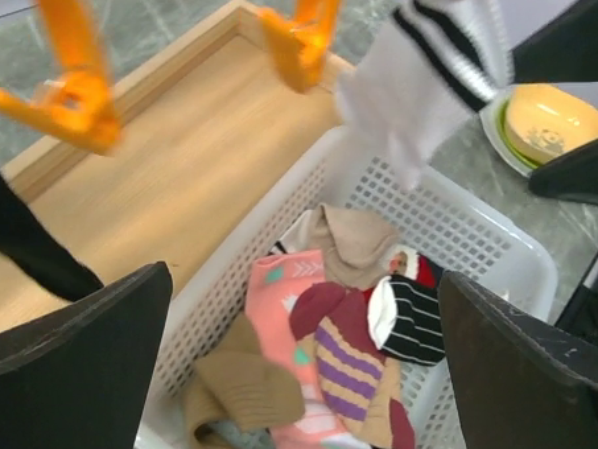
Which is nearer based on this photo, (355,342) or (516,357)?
(516,357)

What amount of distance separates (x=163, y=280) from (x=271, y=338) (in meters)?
0.340

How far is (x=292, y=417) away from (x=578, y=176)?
29.1 cm

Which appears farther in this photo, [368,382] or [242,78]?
[242,78]

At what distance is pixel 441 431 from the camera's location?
44.7 cm

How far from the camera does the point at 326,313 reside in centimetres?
47.2

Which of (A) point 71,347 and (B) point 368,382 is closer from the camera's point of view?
(A) point 71,347

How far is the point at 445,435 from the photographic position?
440 millimetres

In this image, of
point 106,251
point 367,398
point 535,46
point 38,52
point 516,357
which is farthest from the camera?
point 38,52

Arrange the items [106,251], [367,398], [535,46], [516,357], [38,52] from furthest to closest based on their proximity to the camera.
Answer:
[38,52] > [106,251] > [367,398] > [535,46] > [516,357]

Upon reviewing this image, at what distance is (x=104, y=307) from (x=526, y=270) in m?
0.464

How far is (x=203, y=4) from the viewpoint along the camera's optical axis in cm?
71.3

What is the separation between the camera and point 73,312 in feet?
0.349

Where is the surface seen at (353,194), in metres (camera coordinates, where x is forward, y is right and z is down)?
(0.556, 0.059, -0.032)

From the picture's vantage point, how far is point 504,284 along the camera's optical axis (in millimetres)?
509

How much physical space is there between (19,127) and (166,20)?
24.3cm

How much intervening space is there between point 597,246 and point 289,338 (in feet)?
1.444

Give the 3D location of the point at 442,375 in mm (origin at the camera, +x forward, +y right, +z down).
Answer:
(501, 141, 148)

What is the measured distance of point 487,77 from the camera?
254 mm

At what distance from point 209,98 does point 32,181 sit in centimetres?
22.3

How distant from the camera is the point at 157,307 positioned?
0.464 ft

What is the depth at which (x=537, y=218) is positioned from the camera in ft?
2.139

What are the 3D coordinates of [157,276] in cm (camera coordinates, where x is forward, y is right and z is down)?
(14.1, -3.8, 1.4)
